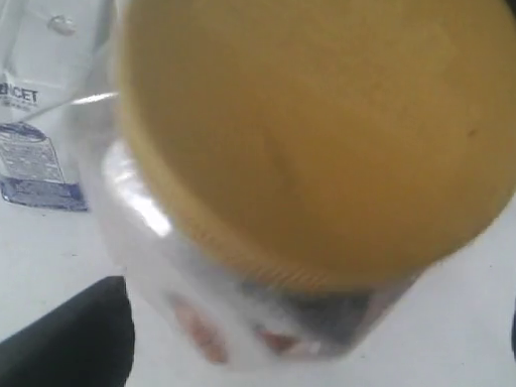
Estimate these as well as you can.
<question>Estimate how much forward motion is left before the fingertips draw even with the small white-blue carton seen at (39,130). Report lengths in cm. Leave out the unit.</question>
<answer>5.4</answer>
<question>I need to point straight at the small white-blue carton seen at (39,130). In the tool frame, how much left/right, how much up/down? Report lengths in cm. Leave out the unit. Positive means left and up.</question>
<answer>[9.1, 3.0]</answer>
